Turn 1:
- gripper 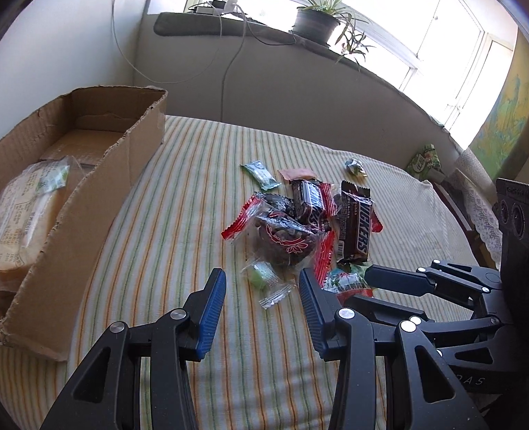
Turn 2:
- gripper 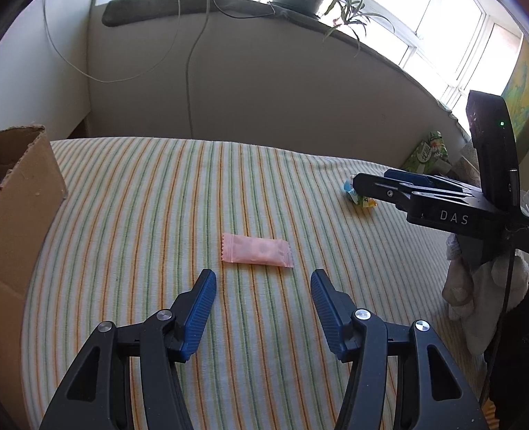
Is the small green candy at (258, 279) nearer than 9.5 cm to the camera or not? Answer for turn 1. No
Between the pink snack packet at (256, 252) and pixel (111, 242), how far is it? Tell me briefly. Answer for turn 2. The distance is about 9.9 cm.
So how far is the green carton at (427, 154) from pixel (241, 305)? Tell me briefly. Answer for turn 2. approx 91.9 cm
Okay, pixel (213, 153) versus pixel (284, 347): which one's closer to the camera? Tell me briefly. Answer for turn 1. Should be pixel (284, 347).
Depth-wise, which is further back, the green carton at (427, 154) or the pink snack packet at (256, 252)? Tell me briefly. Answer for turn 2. The green carton is more distant.
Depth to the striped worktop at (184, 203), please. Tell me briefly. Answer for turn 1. It's 17.3 cm away.
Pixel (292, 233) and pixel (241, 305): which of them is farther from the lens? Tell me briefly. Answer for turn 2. Looks like pixel (292, 233).
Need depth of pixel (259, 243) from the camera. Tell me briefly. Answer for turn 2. Roughly 14.4 cm.
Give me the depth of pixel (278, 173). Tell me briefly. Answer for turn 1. Depth: 24.6 cm.
